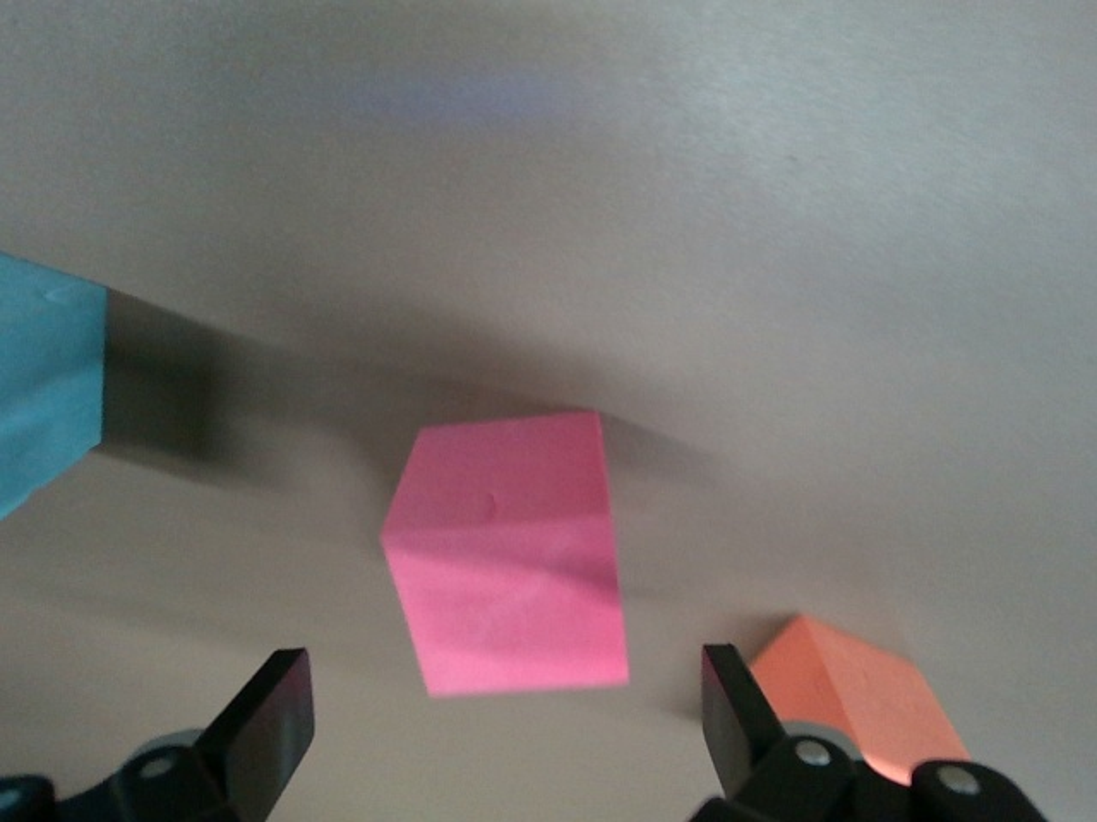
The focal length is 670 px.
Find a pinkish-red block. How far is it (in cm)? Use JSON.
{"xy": [497, 535], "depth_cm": 16.5}
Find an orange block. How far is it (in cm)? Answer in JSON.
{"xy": [820, 675], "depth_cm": 23.1}
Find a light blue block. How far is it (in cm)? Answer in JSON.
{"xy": [52, 309], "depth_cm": 17.9}
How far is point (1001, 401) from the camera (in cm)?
20.9
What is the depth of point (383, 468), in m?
0.225
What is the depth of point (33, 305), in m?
0.175
